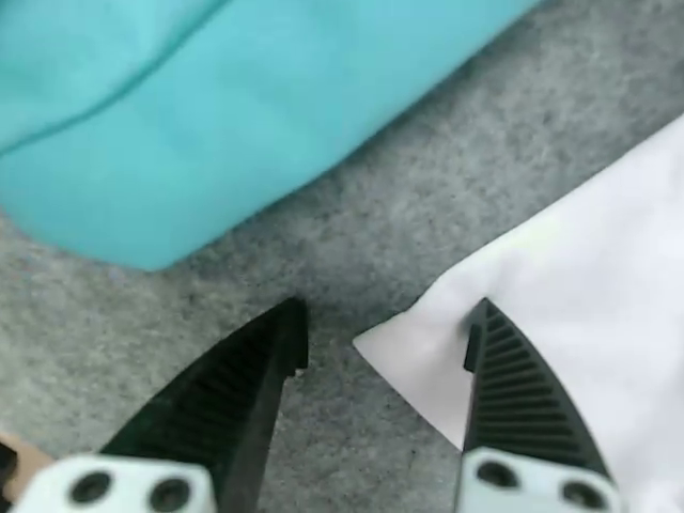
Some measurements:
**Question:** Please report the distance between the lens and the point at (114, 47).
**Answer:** Approximately 7.9 centimeters.

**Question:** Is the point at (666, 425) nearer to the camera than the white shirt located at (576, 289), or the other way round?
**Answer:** The nearer one is the white shirt located at (576, 289).

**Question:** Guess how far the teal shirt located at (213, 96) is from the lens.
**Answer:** About 8.4 centimeters from the camera.

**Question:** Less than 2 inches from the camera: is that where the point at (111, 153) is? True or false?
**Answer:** False.

